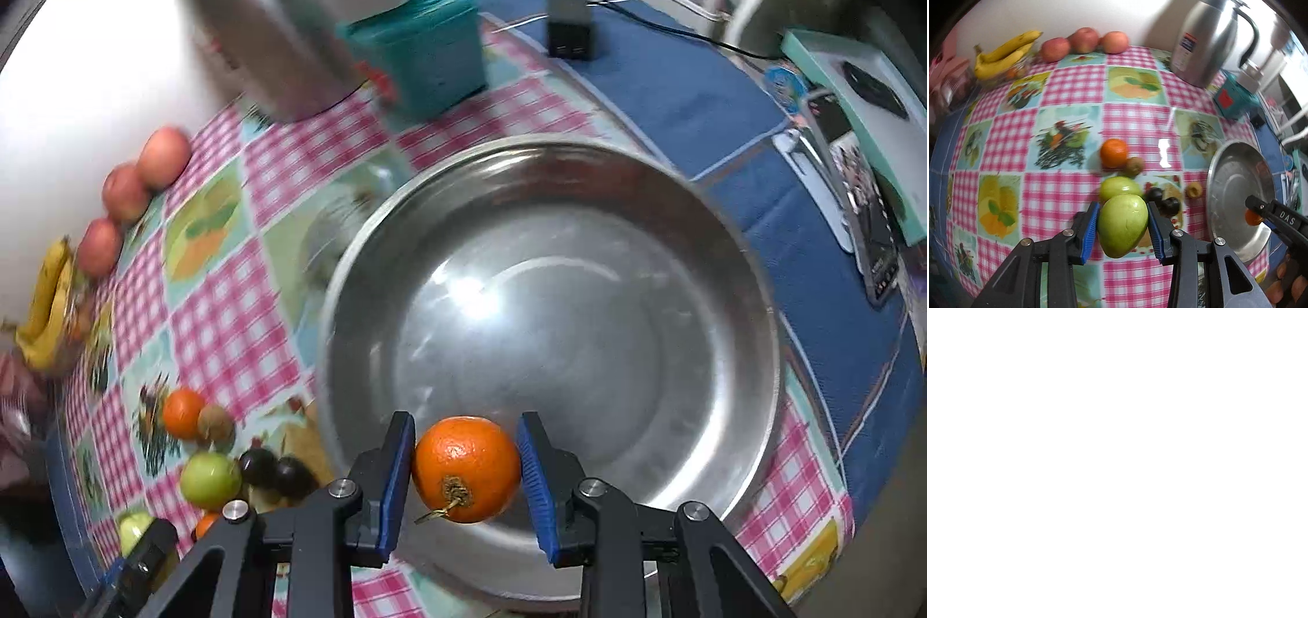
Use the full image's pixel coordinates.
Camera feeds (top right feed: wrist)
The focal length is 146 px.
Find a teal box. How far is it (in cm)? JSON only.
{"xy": [1234, 99], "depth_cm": 20.9}
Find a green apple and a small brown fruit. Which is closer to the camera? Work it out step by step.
Green apple: at (1118, 188), depth ≈ 16.4 cm
Small brown fruit: at (1194, 190), depth ≈ 18.5 cm
Comparison: 16.4 < 18.5
Closer to the camera: green apple
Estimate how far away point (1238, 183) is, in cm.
21.4
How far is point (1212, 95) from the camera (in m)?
0.279
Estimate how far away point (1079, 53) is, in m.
0.284
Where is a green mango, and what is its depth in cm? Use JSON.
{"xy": [1122, 226], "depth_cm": 8.7}
